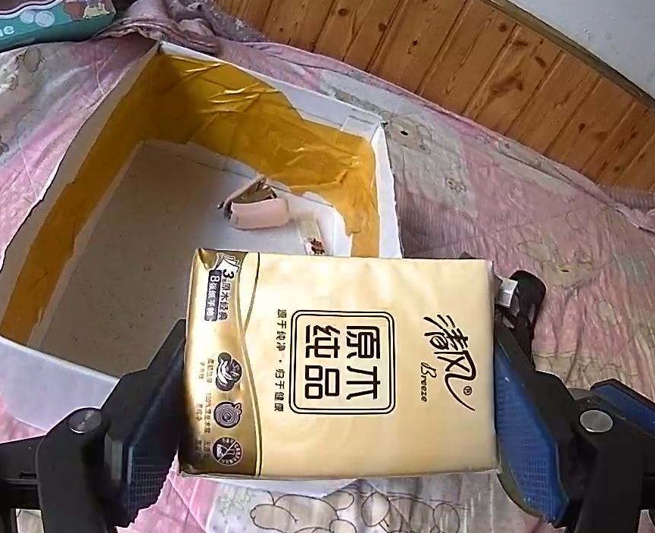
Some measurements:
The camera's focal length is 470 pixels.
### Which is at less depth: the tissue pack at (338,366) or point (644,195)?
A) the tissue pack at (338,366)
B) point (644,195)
A

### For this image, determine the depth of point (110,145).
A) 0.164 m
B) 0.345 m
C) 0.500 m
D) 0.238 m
B

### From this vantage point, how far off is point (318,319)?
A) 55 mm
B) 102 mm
B

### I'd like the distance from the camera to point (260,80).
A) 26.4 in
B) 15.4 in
B

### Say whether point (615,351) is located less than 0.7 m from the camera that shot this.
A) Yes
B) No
A

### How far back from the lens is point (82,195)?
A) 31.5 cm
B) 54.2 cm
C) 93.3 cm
A

